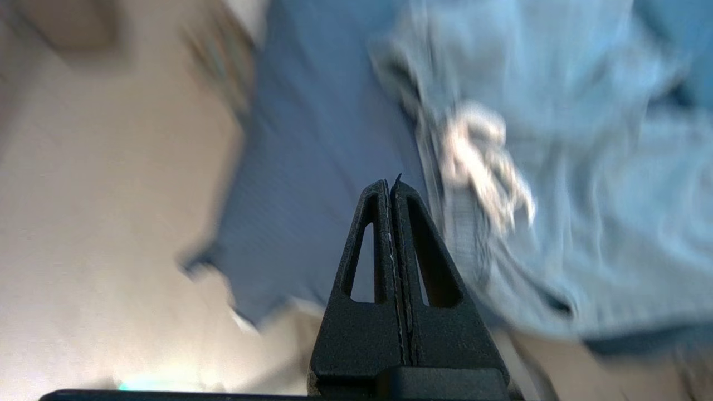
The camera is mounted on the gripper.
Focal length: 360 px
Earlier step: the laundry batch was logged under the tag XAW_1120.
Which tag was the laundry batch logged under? It was logged under the tag XAW_1120.
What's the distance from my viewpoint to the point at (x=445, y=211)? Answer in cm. 38.8
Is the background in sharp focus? No, the background is blurry while the gripper is fairly sharp.
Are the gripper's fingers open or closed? They are closed, with the tips together.
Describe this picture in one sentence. A black two-fingered gripper points toward a pile of blue fabric, with a pale cord lying on it, above a beige surface.
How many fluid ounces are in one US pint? 16 US fluid ounces
